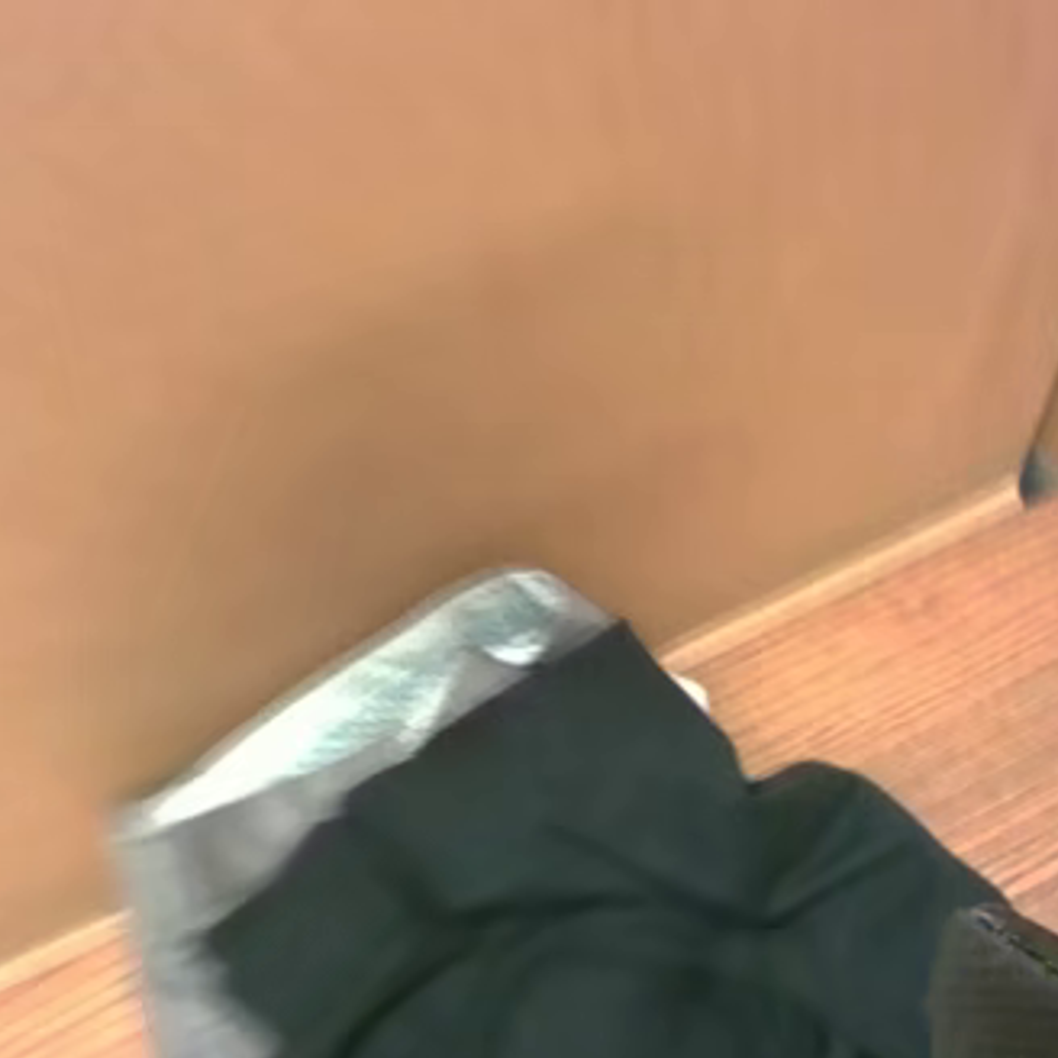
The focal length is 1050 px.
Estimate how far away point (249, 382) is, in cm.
35.4
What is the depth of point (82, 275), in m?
0.304
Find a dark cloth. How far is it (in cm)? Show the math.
Pixel: (575, 956)
Edge pixels: (262, 893), (991, 893)
Apparent span = 991 - 262 = 729 px
True span: about 27.7 cm
Depth = focal length * true span / apparent span = 1050 * 27.7 / 729 = 39.9 cm
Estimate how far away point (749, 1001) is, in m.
0.379
